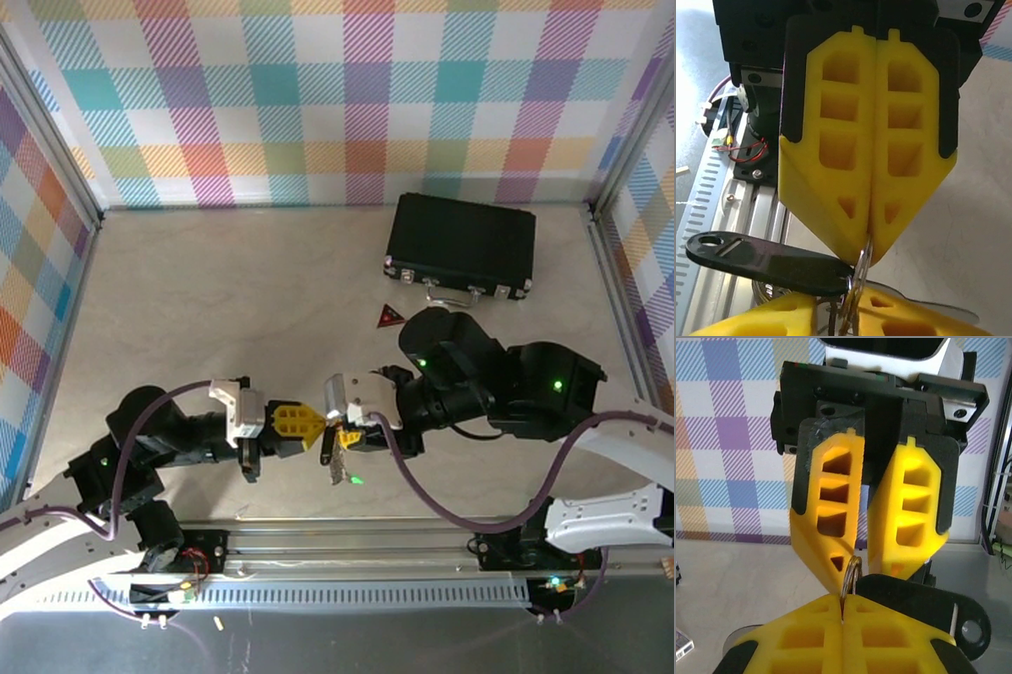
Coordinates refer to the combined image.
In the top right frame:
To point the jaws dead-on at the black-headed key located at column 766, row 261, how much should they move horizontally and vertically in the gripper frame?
19mm to the left and 11mm up.
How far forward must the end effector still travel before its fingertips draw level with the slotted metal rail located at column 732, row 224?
296mm more.
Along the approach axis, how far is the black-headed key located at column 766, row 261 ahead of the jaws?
6mm in the pointing direction.
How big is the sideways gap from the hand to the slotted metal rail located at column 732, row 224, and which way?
I'd say 130mm to the left.
